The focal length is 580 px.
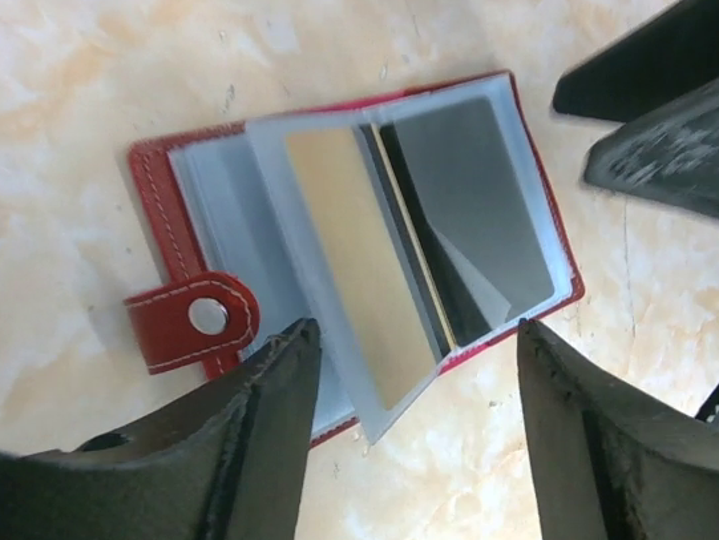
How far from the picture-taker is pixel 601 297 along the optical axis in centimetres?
26.3

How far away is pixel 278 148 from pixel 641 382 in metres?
0.212

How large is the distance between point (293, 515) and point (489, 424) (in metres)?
0.122

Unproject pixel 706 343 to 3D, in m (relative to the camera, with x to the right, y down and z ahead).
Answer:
(0.193, 0.041, 0.301)

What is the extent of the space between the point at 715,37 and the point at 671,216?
15.3cm

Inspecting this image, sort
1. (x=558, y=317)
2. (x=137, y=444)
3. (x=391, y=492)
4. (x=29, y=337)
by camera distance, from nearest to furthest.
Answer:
(x=137, y=444) → (x=29, y=337) → (x=391, y=492) → (x=558, y=317)

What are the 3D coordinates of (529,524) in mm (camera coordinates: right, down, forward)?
(69, 103, 228)

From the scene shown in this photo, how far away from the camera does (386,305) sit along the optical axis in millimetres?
187

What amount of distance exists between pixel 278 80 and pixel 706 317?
0.263 m

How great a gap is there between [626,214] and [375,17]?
15.8cm

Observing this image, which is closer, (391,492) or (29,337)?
(29,337)

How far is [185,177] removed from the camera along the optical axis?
175 mm

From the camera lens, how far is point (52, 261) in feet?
0.523

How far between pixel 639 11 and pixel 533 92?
0.110 meters

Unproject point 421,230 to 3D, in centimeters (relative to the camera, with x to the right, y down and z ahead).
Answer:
(2.3, -1.4, 20.5)

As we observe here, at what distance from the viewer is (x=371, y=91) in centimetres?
21.2

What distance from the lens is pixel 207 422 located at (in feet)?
0.277

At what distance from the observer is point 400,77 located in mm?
219

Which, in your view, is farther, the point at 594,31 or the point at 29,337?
the point at 594,31

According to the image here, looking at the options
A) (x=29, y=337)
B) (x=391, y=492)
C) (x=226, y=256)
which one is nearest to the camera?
(x=29, y=337)

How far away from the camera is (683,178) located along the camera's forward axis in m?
0.137

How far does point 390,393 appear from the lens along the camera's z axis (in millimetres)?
183

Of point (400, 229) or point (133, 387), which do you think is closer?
point (133, 387)
